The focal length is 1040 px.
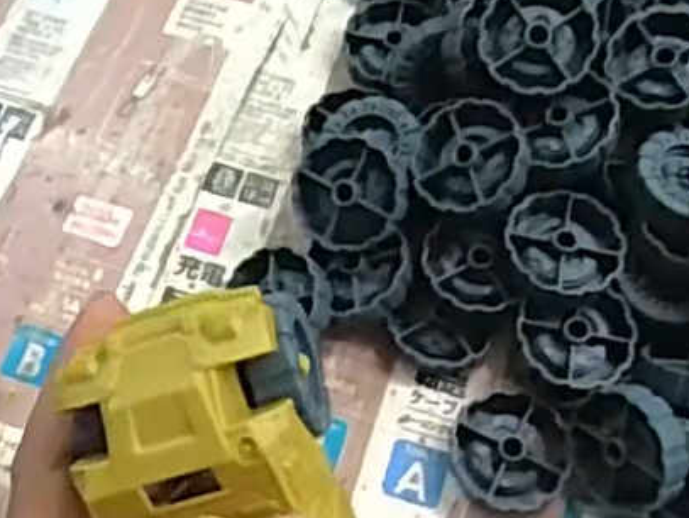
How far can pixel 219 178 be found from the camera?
39.8 cm

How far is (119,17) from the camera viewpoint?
0.43m

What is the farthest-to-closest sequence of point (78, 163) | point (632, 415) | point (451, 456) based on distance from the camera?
1. point (78, 163)
2. point (451, 456)
3. point (632, 415)

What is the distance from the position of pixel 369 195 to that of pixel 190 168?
0.08m

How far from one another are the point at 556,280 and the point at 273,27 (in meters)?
0.16

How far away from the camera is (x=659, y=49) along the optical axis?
356 mm

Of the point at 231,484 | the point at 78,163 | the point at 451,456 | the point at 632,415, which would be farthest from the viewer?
the point at 78,163

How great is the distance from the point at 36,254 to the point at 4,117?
0.06 metres

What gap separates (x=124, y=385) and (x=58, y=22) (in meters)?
0.24

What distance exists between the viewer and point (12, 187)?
40.0 centimetres

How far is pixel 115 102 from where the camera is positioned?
16.28 inches

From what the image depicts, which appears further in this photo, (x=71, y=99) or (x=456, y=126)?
(x=71, y=99)

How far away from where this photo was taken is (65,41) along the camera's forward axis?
427mm

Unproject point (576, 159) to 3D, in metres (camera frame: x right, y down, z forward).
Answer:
(0.077, -0.033, 0.347)

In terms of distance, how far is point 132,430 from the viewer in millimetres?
240

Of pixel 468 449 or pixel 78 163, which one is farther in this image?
pixel 78 163

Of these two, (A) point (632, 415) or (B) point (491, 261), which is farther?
(B) point (491, 261)

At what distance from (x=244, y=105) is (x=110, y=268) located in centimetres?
8.3

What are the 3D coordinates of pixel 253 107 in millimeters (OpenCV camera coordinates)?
(-36, -60, 410)

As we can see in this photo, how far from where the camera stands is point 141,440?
23.9 cm

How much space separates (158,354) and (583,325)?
160mm

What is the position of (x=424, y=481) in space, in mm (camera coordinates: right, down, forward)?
(27, 75, 352)

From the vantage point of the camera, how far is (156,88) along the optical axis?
41.5 centimetres
